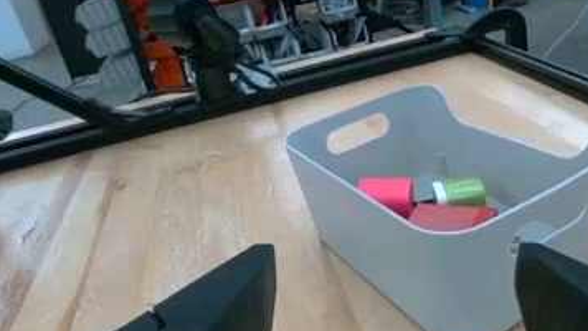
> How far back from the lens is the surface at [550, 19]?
158.0 inches
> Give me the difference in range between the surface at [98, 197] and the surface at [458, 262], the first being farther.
13.4 inches
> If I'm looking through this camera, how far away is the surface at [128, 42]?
112.0 inches
